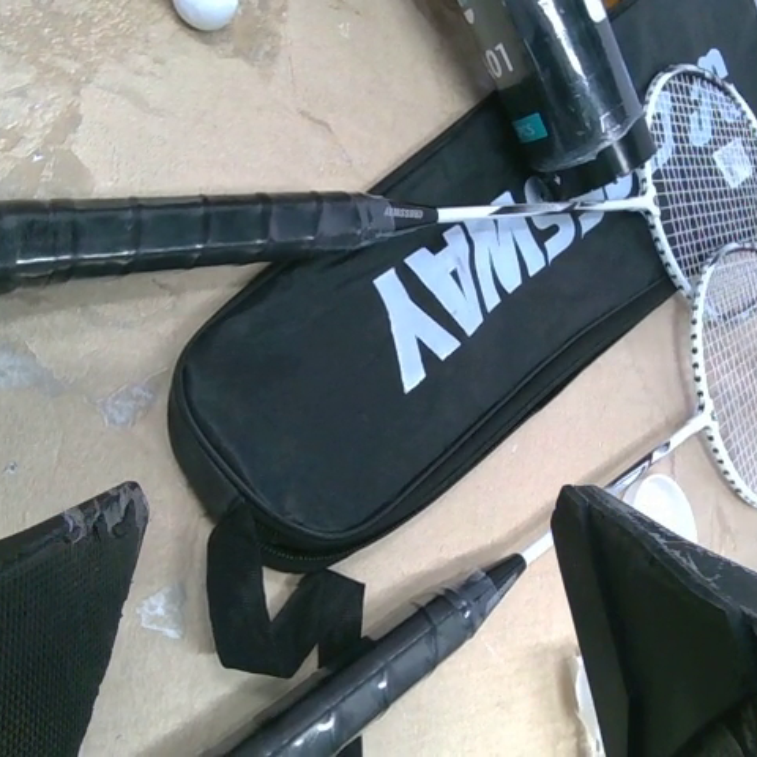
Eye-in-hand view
Operator: With the camera's leftward direction counted as positive, is the sideways correction the gripper needs to line up with the racket shaft at (14,243) positive or negative?
Robot: positive
Operator: Would the racket shaft at (14,243) survive a crop that discards everything to the right of the gripper?
Robot: yes
